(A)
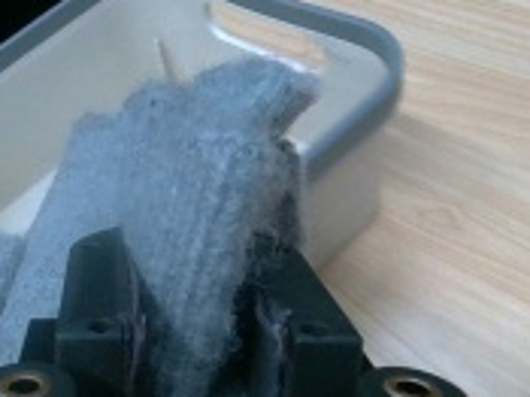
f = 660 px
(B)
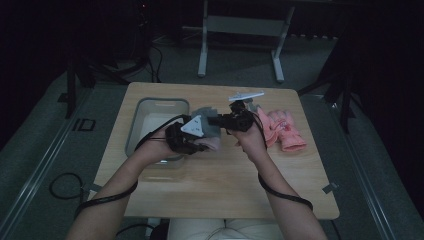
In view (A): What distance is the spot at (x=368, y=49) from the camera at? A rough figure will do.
31 cm
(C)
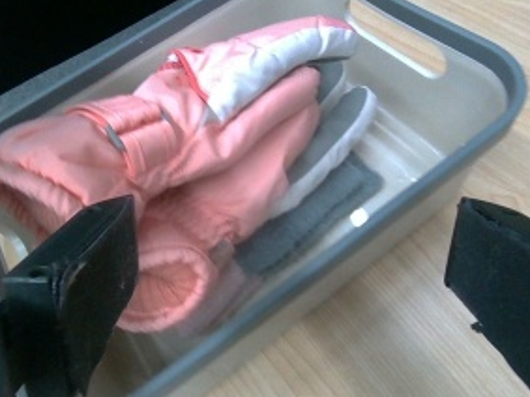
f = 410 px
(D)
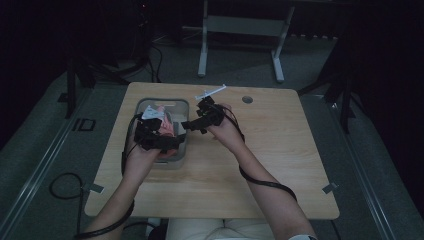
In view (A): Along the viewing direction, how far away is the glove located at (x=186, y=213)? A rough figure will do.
9 cm
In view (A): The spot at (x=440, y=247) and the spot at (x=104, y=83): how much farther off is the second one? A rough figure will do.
7 cm
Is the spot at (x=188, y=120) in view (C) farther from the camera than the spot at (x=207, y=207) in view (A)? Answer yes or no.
Yes
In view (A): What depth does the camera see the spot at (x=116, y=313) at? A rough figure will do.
8 cm
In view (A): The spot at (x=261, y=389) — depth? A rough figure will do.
8 cm
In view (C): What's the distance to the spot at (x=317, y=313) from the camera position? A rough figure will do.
24 cm
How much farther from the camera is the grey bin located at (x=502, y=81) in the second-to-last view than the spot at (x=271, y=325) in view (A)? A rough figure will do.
12 cm
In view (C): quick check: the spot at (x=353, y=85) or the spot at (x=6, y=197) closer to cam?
The spot at (x=6, y=197)
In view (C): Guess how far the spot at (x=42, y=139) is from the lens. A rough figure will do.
14 cm
